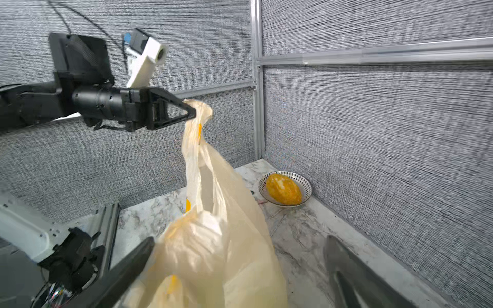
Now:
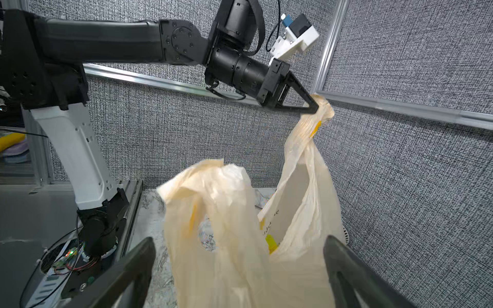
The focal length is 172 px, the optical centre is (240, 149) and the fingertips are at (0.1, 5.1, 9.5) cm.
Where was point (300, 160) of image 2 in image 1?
[200, 162]
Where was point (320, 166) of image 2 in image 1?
[219, 161]
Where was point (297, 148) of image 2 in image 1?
[192, 153]
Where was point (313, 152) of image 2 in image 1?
[208, 152]
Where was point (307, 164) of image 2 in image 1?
[207, 164]
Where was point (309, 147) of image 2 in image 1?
[202, 149]
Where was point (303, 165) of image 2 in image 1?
[204, 165]
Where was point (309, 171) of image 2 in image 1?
[210, 167]
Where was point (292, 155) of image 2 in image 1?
[191, 161]
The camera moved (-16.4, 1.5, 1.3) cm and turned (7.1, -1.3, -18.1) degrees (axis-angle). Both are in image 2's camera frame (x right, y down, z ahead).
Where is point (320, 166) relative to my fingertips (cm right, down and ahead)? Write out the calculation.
Same point in image 1: (219, 161)
Lens distortion: small
Without the rotation = (219, 161) rotated by (-7.1, 1.3, 18.1) degrees = (217, 176)
Shift in x = 217 - 320 = -103 px
Pixels from centre = 217 - 240 = -23 px
Depth = (focal length * move right - pixels from centre * move ahead) / shift = (172 * (-16.4) - (-23) * 1.3) / (-103) = (-2820.8 - (-29.9)) / (-103) = -2790.9 / (-103) = 27.1 cm
Right of the camera: about 12.6 cm
Down from the camera: about 2.5 cm
Offset = (right, down, depth) - fingertips = (12.6, 2.5, 27.1) - (0.1, 5.1, 9.5) = (12.5, -2.6, 17.6) cm
Between the fingers? no
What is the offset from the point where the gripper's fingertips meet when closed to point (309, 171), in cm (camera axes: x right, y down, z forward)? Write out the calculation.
Same point in image 1: (210, 167)
Lens distortion: small
Without the rotation = (210, 167) rotated by (-7.1, 1.3, 18.1) degrees = (206, 179)
Shift in x = 206 - 309 = -103 px
Pixels from centre = 206 - 240 = -34 px
Depth = (focal length * move right - pixels from centre * move ahead) / shift = (172 * (-16.4) - (-34) * 1.3) / (-103) = (-2820.8 - (-44.2)) / (-103) = -2776.6 / (-103) = 27.0 cm
Right of the camera: about 10.9 cm
Down from the camera: about 3.2 cm
Offset = (right, down, depth) - fingertips = (10.9, 3.2, 27.0) - (0.1, 5.1, 9.5) = (10.8, -1.9, 17.5) cm
Between the fingers? no
